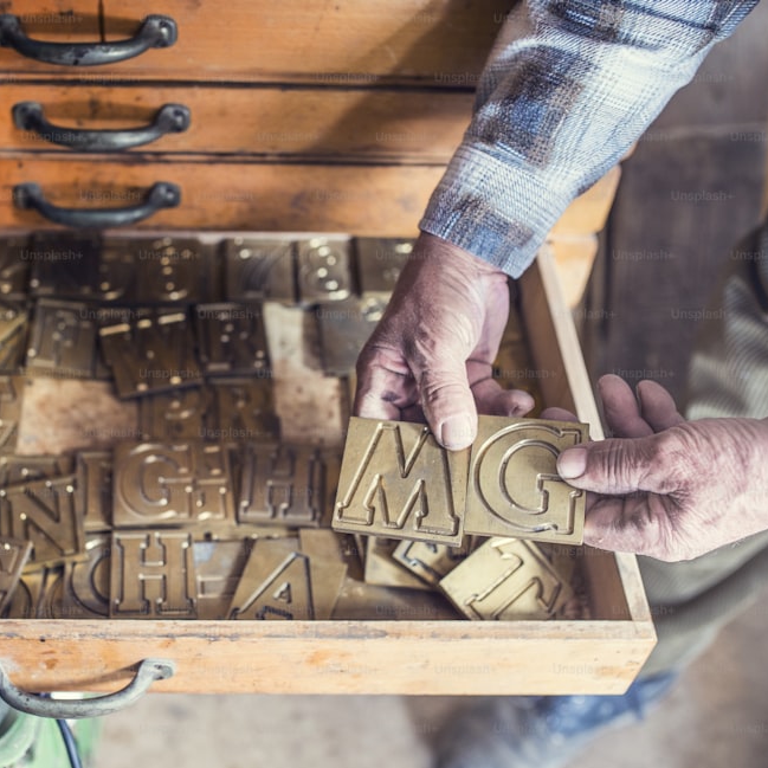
- Depth estimate for the tarnished metal plate at (x=400, y=484), please.
- 80.6 centimeters.
- Report the depth value at the brass letter block at (x=507, y=583).
- 84.3 centimeters.
- Work out how far the curved drawer pull at (x=71, y=707) is from the camera's viewpoint.
- 78.3 centimeters.
- More than 200 centimeters between the camera and pixel (x=308, y=44)?
- No.
- How far is pixel (x=316, y=408) from where the picture was taken?
- 96.7 centimeters.
- Pixel (x=321, y=599) is how far from the camera?
- 84.6 centimeters.
